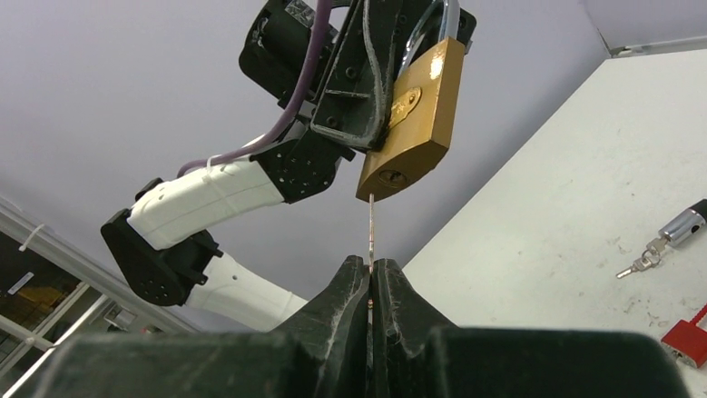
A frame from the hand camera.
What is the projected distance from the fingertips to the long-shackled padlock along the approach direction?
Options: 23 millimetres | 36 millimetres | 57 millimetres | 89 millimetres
36 millimetres
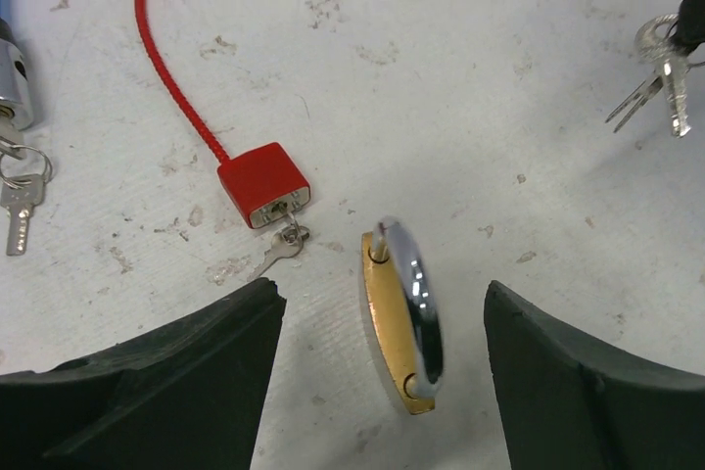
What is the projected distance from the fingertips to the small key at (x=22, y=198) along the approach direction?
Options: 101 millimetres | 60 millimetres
60 millimetres
